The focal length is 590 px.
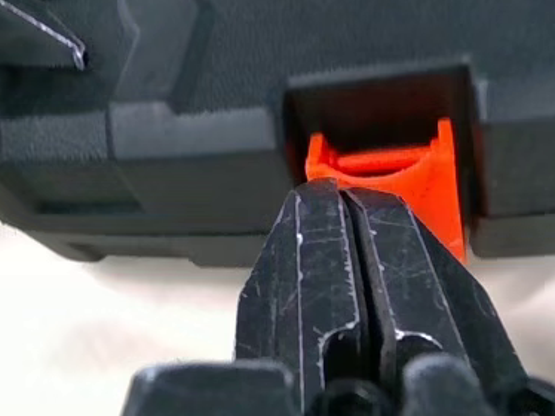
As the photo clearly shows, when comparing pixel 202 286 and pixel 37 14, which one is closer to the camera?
pixel 37 14

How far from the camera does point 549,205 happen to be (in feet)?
0.389

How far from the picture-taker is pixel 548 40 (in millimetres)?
102

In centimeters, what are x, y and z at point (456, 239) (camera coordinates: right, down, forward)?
(3.5, 0.6, 11.5)

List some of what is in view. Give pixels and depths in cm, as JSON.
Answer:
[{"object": "orange latch", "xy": [389, 173], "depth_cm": 11.3}]

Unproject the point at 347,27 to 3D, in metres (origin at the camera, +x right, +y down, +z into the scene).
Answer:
(0.015, -0.037, 0.119)

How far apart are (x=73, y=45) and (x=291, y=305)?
10.0 cm

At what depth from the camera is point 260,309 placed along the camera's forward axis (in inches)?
2.68

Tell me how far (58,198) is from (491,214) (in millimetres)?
102

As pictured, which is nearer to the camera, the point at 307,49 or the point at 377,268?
the point at 377,268

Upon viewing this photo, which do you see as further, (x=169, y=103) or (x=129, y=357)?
(x=129, y=357)

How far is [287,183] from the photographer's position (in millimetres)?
121

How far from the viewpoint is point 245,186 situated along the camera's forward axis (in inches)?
4.87

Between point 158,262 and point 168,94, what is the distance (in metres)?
0.067

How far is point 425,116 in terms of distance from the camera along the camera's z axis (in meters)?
0.113

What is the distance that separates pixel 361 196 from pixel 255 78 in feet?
0.119

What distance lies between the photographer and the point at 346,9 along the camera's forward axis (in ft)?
0.401

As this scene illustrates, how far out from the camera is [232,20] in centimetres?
13.1
